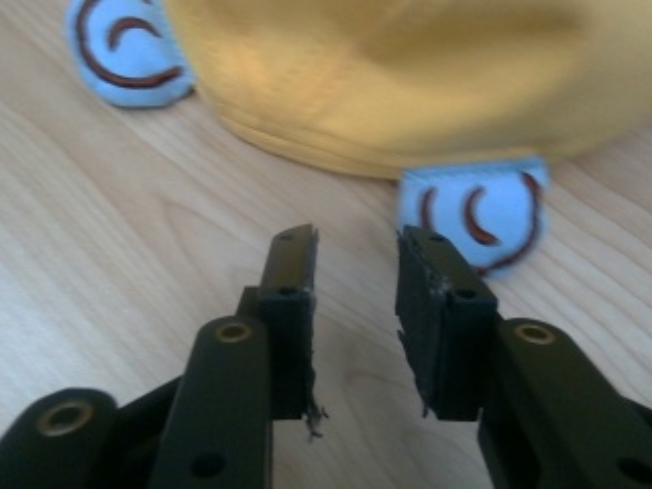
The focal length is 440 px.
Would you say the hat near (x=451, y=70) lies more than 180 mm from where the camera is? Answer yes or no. no
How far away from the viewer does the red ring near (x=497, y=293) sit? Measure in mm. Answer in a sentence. I can't answer that: there isn't a red ring in the photo.
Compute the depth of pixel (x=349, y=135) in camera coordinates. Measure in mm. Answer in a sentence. I'd say 130 mm.
